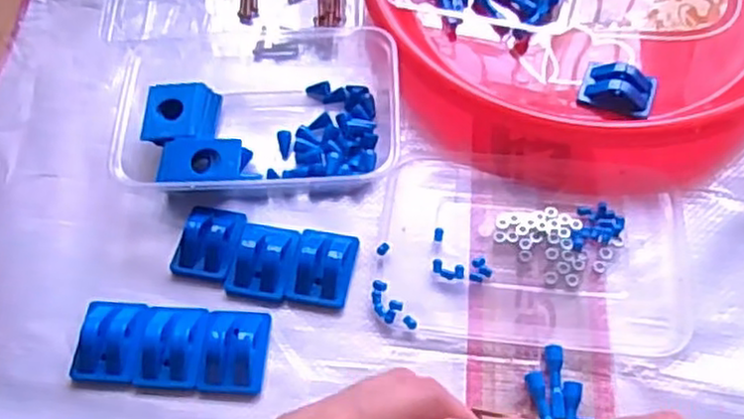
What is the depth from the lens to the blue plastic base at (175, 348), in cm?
38.1
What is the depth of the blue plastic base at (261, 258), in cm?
40.5
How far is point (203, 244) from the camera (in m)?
0.405
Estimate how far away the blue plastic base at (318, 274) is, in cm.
40.2
